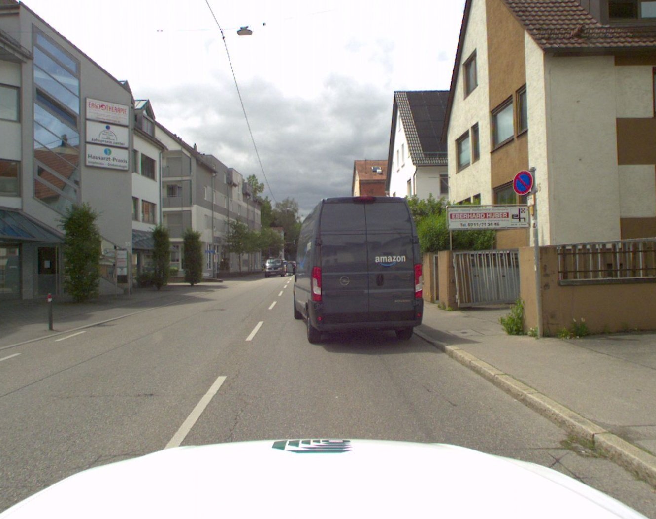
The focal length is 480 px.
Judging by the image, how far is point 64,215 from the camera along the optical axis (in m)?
20.9

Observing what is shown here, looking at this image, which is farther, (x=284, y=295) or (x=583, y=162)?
(x=284, y=295)

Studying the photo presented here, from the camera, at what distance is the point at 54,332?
11.0 metres

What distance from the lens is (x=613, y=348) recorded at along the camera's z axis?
707 centimetres

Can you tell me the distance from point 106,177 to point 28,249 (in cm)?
471

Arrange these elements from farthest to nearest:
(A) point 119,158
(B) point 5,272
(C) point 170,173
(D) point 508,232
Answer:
(C) point 170,173 > (A) point 119,158 > (B) point 5,272 > (D) point 508,232

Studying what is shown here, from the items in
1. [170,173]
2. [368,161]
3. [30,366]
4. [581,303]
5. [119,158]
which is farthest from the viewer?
[368,161]

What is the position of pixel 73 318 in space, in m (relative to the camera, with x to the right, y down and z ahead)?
(-7.53, 1.71, 13.68)

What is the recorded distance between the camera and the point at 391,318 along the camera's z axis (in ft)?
27.9

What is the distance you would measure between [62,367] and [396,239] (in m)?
5.88

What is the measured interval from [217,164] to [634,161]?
44111 millimetres

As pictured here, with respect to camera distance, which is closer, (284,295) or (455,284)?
(455,284)

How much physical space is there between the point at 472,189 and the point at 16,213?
63.1 feet

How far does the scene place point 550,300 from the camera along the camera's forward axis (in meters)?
8.35

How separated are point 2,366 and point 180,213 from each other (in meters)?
40.2

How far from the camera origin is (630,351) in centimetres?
681

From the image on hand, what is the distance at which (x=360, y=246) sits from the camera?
8.35m

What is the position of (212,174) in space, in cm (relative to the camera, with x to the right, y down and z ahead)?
(-1237, -891, 4992)

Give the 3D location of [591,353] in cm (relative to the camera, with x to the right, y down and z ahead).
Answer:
(363, 128, 680)

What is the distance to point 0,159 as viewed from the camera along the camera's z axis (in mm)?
19760

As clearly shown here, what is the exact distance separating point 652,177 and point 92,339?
50.8ft

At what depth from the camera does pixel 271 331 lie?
34.5 feet
